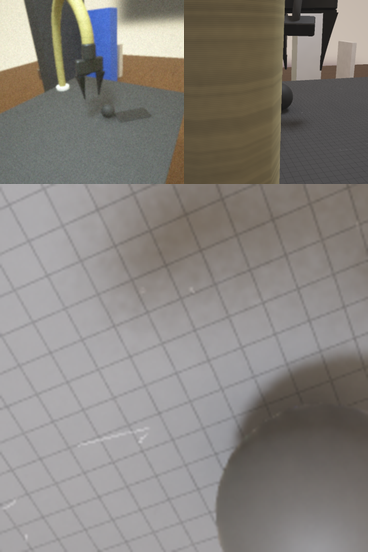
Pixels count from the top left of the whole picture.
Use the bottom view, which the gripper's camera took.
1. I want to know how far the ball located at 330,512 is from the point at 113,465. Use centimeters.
8.8cm
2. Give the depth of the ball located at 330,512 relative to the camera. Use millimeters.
157mm
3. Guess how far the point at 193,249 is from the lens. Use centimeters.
18.8cm
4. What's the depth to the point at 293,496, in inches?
6.3in
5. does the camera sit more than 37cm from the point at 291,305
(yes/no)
no
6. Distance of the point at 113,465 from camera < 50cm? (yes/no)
yes
